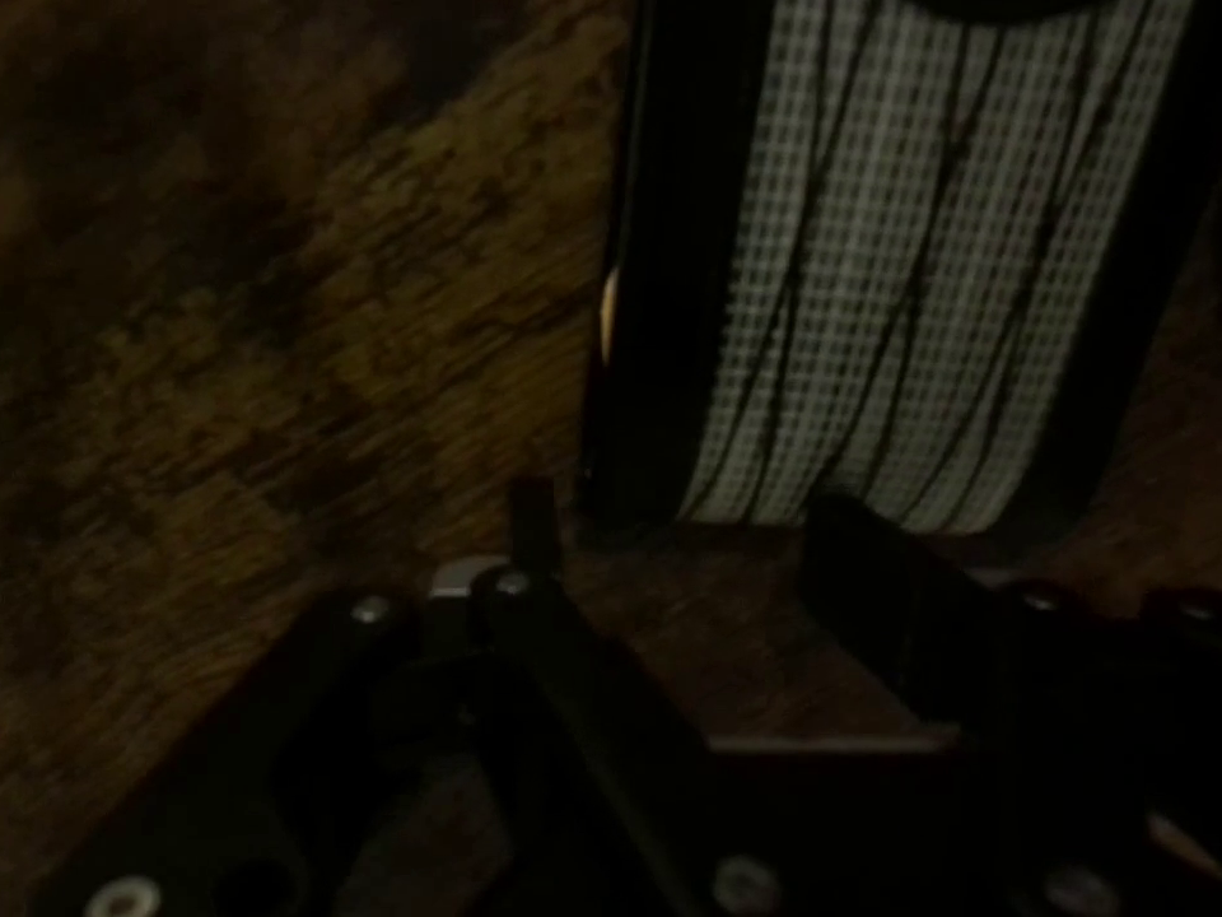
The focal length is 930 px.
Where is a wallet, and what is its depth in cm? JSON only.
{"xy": [895, 280], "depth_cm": 14.8}
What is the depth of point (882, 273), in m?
0.147
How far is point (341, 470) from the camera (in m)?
0.173
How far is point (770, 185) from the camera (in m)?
0.141
